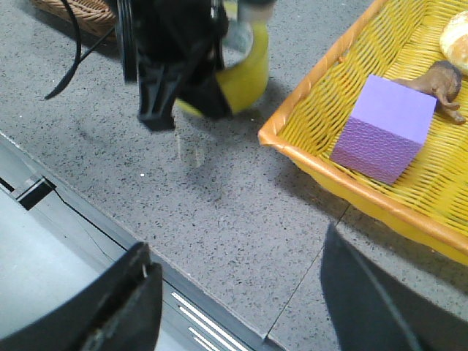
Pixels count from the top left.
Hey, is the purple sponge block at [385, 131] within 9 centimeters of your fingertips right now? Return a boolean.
False

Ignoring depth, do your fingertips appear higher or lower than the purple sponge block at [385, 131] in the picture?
In the picture, the fingertips appear lower than the purple sponge block at [385, 131].

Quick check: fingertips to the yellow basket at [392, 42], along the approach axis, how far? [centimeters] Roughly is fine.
About 36 centimeters, forward only.

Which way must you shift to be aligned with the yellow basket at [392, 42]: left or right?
Going by the photo, right.

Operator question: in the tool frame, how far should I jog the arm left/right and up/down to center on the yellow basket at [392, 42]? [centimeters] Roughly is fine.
Move the gripper 18 centimeters right and 6 centimeters up.

